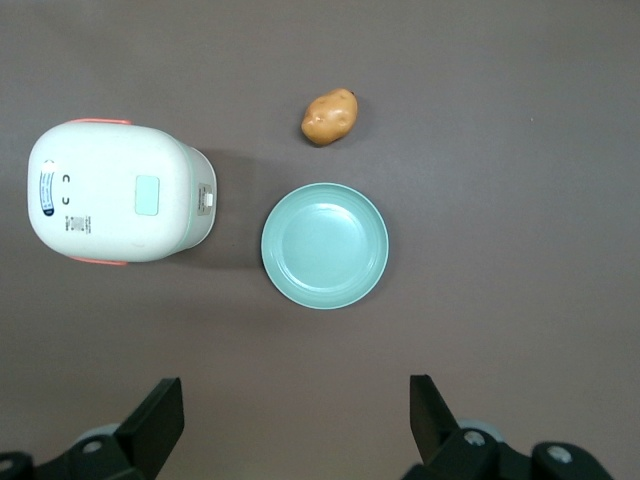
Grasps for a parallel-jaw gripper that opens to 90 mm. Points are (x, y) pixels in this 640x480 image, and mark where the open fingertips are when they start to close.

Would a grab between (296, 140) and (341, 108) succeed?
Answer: No

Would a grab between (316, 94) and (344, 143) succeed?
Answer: Yes

